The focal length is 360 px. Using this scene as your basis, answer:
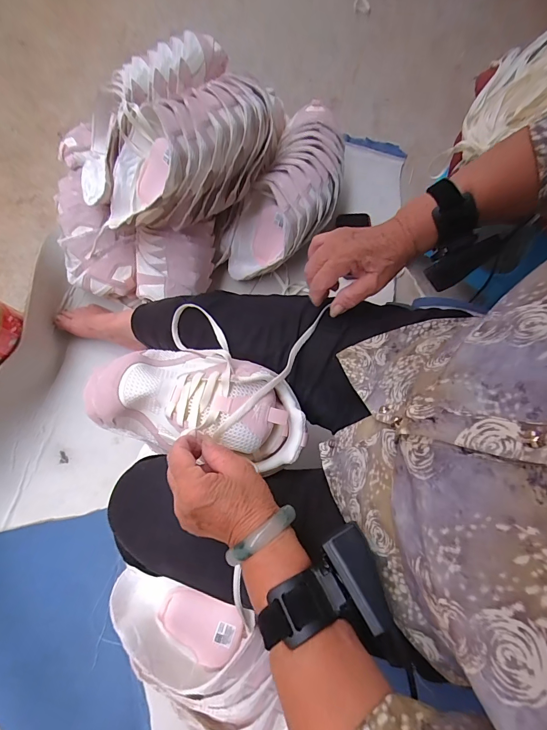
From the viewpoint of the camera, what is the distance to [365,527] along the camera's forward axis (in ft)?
1.00

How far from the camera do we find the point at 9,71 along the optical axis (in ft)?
3.39

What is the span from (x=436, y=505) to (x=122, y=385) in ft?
0.99

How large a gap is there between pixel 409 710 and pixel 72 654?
0.68 metres

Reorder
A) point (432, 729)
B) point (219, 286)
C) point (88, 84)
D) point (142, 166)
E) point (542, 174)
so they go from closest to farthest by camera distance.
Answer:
point (432, 729) < point (542, 174) < point (142, 166) < point (219, 286) < point (88, 84)

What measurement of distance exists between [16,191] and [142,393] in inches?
35.18

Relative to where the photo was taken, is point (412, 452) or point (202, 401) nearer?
point (412, 452)

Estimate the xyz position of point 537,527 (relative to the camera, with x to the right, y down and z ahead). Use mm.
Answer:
(127, 78, 172)

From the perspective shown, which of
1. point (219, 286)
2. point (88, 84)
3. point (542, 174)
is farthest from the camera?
point (88, 84)

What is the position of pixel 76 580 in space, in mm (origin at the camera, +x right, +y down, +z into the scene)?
(-371, 406, 676)

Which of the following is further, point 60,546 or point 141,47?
point 141,47

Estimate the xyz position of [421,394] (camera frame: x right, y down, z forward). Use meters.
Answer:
(0.099, 0.020, 0.239)

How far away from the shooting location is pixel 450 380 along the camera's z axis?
22.5 centimetres

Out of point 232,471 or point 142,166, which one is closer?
point 232,471

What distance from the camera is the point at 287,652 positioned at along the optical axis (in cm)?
23.3

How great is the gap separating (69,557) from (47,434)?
0.804 feet

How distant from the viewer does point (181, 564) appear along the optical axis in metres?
0.37

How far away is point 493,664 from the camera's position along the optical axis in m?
0.16

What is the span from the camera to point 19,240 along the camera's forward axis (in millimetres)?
868

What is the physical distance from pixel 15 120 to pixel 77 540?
113.5 cm

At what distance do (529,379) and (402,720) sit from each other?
21.0cm

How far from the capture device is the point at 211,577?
37.4cm

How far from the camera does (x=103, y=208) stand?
71.1 centimetres
